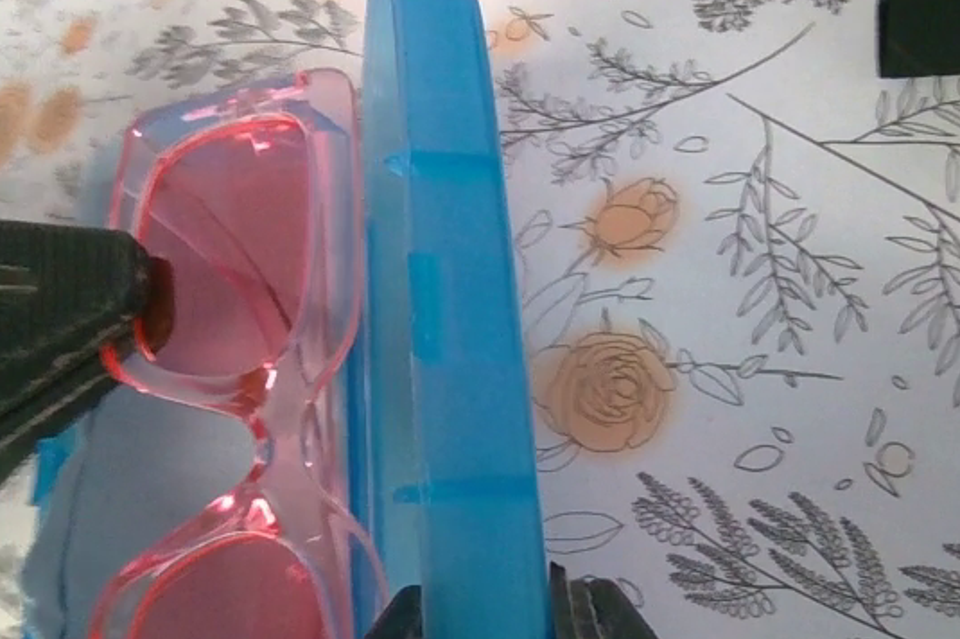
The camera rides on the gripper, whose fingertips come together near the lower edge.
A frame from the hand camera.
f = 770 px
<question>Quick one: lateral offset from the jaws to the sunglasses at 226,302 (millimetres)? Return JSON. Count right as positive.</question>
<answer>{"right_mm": -46}</answer>
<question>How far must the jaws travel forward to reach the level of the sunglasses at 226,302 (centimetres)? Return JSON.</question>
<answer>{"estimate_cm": 4}</answer>
